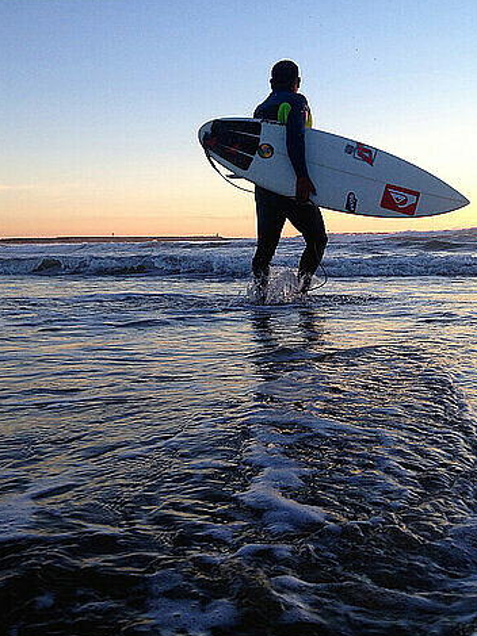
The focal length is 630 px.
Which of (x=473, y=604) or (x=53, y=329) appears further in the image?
(x=53, y=329)

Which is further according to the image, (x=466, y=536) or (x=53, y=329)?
(x=53, y=329)

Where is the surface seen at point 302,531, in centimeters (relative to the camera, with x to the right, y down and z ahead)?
(15, 51, 152)

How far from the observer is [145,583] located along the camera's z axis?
1.29 m

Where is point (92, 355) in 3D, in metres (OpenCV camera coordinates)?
(-0.88, 0.22, 3.82)

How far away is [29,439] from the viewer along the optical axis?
221 centimetres

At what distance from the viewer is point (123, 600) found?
4.05ft

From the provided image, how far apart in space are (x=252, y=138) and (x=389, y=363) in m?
4.12

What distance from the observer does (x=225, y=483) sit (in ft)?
5.90

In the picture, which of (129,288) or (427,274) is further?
(427,274)

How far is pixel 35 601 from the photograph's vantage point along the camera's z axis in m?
1.23

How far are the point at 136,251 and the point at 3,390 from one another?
2058 cm

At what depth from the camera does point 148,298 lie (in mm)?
7755

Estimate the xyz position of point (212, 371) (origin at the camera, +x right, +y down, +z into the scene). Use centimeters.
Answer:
(-14, 28, 336)

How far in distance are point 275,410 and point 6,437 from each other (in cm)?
103

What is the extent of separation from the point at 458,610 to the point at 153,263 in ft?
46.4

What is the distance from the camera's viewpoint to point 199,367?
3460 millimetres

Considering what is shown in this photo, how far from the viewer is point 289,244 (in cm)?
2791

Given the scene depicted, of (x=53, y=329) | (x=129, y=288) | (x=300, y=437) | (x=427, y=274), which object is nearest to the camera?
(x=300, y=437)

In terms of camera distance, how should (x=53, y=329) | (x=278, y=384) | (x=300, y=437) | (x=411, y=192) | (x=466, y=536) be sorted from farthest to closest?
(x=411, y=192)
(x=53, y=329)
(x=278, y=384)
(x=300, y=437)
(x=466, y=536)

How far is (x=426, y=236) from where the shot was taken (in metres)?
29.9

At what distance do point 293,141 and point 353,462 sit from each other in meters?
5.07

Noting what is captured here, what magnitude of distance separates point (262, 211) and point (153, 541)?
558 cm
